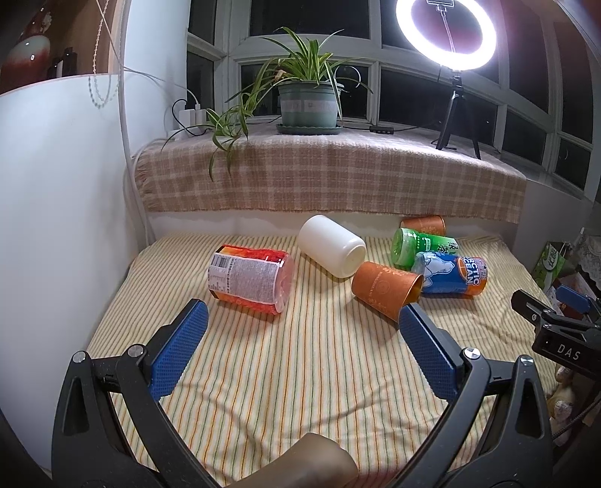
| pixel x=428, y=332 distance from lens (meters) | 0.08 |
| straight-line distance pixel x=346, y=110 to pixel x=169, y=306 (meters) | 1.13 |
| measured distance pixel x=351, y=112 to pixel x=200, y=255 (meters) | 1.02 |
